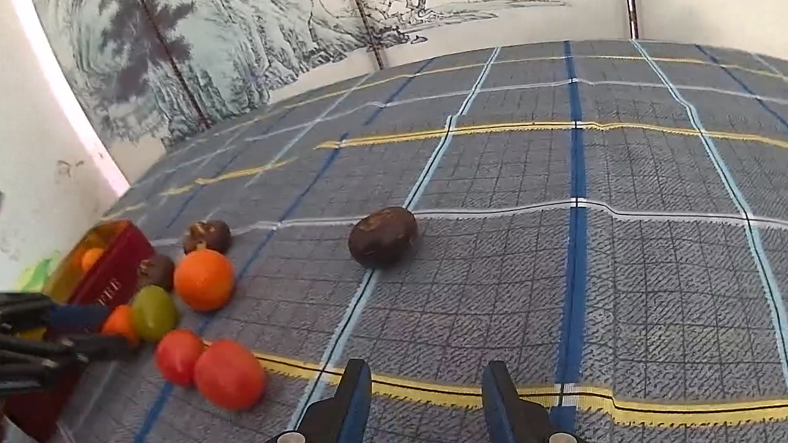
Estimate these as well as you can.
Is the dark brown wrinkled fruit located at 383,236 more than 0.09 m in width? No.
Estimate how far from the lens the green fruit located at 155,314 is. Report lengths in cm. It's about 19.8 cm away.
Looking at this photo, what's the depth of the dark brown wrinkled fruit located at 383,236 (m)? It's about 0.187 m away.
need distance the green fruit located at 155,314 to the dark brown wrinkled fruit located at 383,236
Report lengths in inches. Somewhere around 6.3 in.
